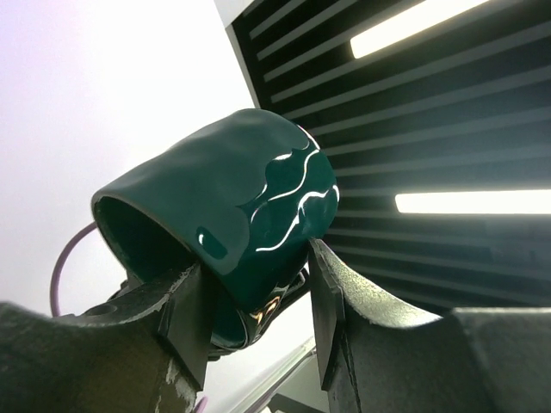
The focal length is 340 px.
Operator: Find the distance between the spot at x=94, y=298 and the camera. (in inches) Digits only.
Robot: 26.1
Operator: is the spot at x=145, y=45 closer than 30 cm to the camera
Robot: No.
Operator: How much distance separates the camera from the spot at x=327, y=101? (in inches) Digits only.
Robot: 114.3
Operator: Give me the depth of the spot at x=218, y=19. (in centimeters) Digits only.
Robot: 81.6
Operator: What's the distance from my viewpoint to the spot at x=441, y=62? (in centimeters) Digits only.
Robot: 202.5
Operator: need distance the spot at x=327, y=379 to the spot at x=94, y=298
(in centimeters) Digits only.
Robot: 69.1
